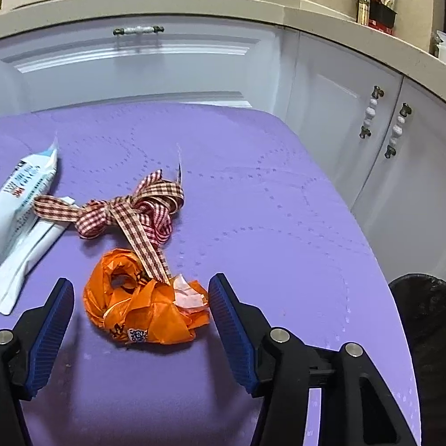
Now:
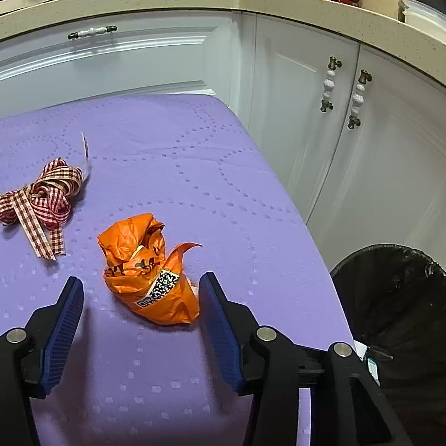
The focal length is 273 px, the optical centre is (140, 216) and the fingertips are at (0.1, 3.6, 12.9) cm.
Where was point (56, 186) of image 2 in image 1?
[162, 203]
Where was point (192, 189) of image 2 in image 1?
[286, 216]
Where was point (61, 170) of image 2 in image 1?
[166, 185]
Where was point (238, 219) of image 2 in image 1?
[329, 251]
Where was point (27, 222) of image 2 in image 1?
[135, 239]
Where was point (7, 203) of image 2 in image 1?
[98, 216]
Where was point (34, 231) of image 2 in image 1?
[145, 250]
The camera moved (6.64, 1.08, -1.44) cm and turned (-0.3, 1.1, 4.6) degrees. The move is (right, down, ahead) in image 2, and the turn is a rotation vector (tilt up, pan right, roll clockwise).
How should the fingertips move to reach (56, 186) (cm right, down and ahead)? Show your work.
Match in image 1: (162, 203)
Lens distortion: small
Without the rotation = (162, 203) rotated by (0.3, -1.1, -4.6) degrees = (156, 200)
Parallax in x = 156 - 56 = 100 px
Pixels from centre = 156 - 140 = 16 px
Depth = (focal length * move right - pixels from centre * move ahead) / parallax = (273 * 6.64 - 16 * (-1.44)) / 100 = (1812.72 - (-23.04)) / 100 = 1835.76 / 100 = 18.4 cm
Right of the camera ~ -5.8 cm
Down from the camera ~ -2.1 cm
From the fingertips = (right, down, depth) - fingertips = (-5.8, -2.1, 18.4) - (0.1, 3.6, 12.9) = (-5.9, -5.7, 5.5) cm
If I closed now, would that point be between the fingertips? no
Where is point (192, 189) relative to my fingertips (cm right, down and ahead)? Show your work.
Match in image 1: (286, 216)
Lens distortion: too large to triangulate
Depth by eye ~ 20.1 cm
Right of the camera = (x - centre x) * depth / focal length = (192 - 140) * 20.1 / 273 = 3.8 cm
Down from the camera = (y - centre y) * depth / focal length = (189 - 216) * 20.1 / 273 = -2.0 cm
From the fingertips = (right, down, depth) - fingertips = (3.8, -2.0, 20.1) - (0.1, 3.6, 12.9) = (3.7, -5.6, 7.2) cm
If I closed now, would that point be between the fingertips? no
